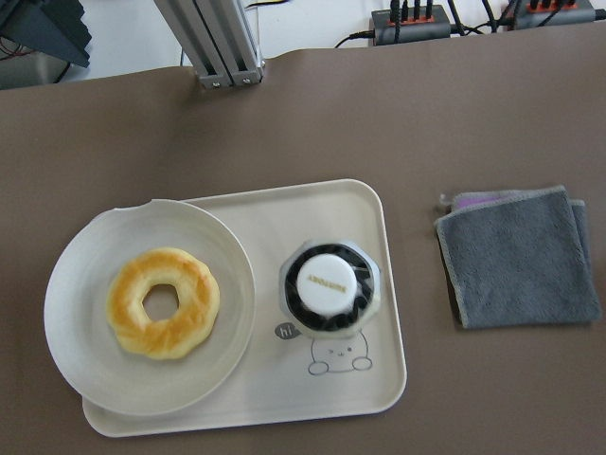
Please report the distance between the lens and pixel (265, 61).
0.478 m.
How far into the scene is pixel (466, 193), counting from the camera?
0.422 m.
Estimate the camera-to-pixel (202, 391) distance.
0.396 m.
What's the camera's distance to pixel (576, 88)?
0.443 m.
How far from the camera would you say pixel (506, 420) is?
0.393 m.
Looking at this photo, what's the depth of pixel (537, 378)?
0.397 m.
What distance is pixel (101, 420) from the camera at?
0.420 m.
